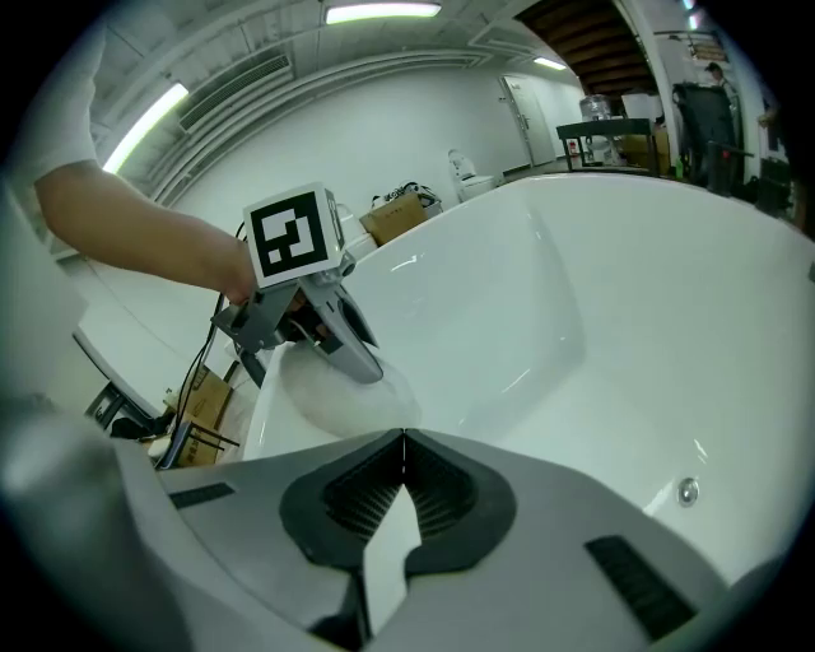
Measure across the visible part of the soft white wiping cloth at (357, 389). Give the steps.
Real size ≈ 14.0 cm
Opposite edges: (285, 389), (410, 389)
Size in the image = 410 - 285 = 125 px
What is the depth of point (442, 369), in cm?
45.5
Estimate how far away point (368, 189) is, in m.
2.163
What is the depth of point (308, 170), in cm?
180.1
